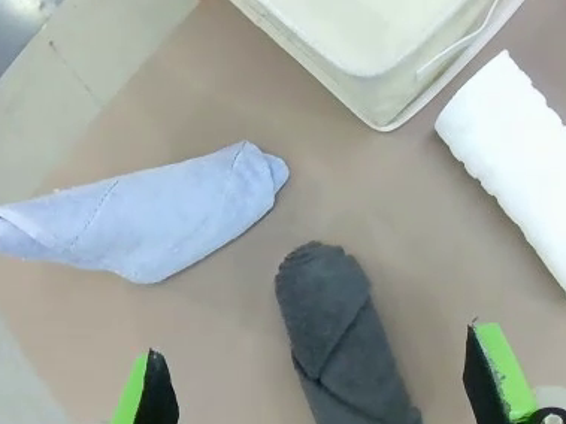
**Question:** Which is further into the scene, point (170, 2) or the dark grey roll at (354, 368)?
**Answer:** Point (170, 2)

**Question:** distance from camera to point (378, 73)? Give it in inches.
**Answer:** Approximately 13.6 inches

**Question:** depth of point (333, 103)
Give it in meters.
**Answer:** Approximately 0.497 meters

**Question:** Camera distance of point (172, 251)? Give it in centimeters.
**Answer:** Approximately 46.6 centimeters

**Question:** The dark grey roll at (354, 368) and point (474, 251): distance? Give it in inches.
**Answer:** Approximately 5.9 inches

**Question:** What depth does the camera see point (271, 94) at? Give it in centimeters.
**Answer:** Approximately 51.4 centimeters

